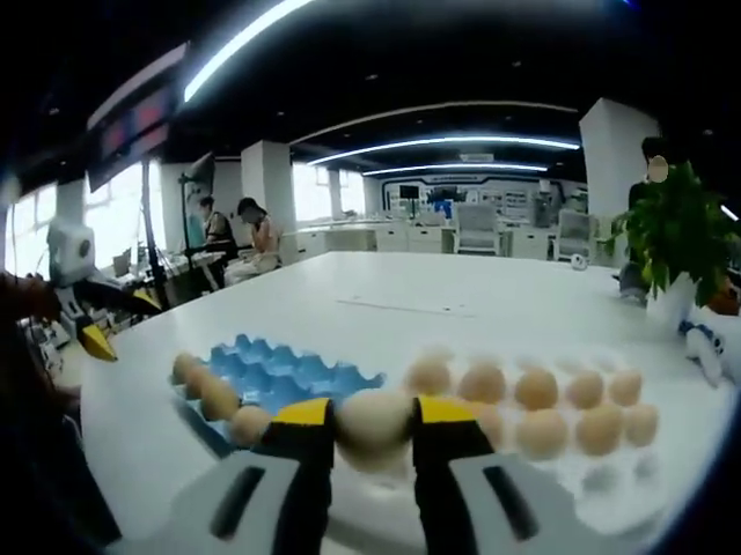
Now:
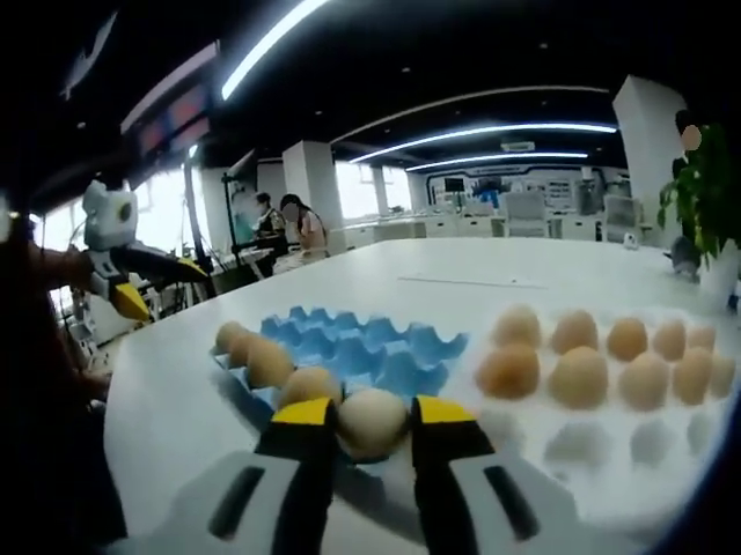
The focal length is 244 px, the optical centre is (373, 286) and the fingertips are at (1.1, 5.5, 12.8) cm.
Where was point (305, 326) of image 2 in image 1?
[248, 358]
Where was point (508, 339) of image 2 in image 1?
[433, 379]
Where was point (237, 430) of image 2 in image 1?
[201, 454]
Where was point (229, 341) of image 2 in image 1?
[185, 373]
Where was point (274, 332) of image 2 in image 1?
[222, 361]
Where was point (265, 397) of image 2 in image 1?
[218, 429]
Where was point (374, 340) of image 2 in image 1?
[306, 375]
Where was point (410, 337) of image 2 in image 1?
[336, 374]
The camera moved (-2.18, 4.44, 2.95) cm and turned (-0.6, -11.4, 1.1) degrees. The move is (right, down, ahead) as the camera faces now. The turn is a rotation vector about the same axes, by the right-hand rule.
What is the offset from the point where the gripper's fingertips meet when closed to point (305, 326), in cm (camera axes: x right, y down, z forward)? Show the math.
In image 1: (248, 358)
Lens distortion: too large to triangulate
Estimated depth ≈ 28.7 cm
Right of the camera ≈ -8.4 cm
Down from the camera ≈ 4.9 cm
Offset = (right, down, depth) - fingertips = (-8.4, 4.9, 28.7) - (1.1, 5.5, 12.8) = (-9.5, -0.6, 15.9) cm
Between the fingers? no
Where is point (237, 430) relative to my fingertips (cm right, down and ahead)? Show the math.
In image 1: (201, 454)
Lens distortion: too large to triangulate
Estimated depth ≈ 14.6 cm
Right of the camera ≈ -10.8 cm
Down from the camera ≈ 11.5 cm
Offset = (right, down, depth) - fingertips = (-10.8, 11.5, 14.6) - (1.1, 5.5, 12.8) = (-11.9, 6.0, 1.8) cm
Between the fingers? no
